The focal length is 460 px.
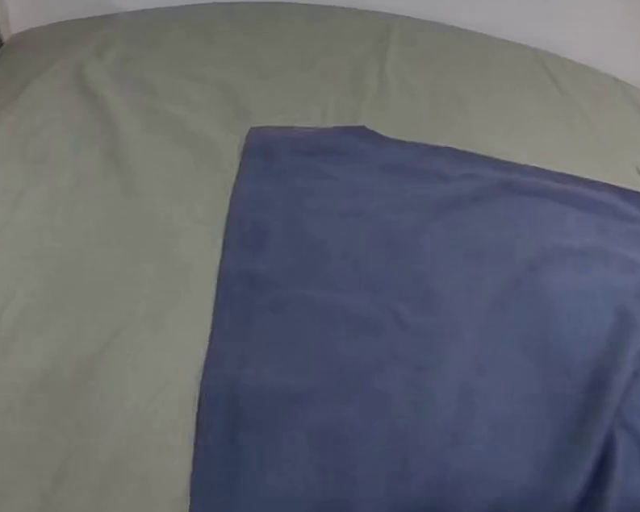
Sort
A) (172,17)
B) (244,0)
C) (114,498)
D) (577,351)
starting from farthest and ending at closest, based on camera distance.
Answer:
(244,0), (172,17), (577,351), (114,498)

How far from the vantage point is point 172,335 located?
0.765 ft

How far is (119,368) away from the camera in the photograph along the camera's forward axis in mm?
215

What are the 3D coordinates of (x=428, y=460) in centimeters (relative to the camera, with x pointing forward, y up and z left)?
(19.5, -9.3, -5.3)

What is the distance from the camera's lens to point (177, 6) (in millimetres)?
790

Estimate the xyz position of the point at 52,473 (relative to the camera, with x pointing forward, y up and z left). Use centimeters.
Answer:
(17.1, -9.4, 12.5)

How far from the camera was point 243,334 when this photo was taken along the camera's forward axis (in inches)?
9.36

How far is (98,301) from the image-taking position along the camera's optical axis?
247mm

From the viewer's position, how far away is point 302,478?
7.21 inches

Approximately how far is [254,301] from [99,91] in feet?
1.21

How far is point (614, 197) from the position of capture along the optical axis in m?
0.42

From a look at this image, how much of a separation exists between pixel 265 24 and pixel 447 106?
345 mm

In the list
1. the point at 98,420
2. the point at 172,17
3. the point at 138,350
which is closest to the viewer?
the point at 98,420

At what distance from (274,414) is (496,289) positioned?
168 mm

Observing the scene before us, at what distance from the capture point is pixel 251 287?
0.26 metres

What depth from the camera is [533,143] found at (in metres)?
0.47

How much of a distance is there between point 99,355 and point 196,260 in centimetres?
8.4

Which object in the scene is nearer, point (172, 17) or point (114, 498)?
point (114, 498)

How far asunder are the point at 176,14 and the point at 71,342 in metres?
0.71

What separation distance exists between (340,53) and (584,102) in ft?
1.25

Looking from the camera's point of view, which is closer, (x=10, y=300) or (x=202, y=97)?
(x=10, y=300)

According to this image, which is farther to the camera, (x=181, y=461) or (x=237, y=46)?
(x=237, y=46)

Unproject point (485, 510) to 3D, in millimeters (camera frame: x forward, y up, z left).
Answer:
(179, -111, -79)
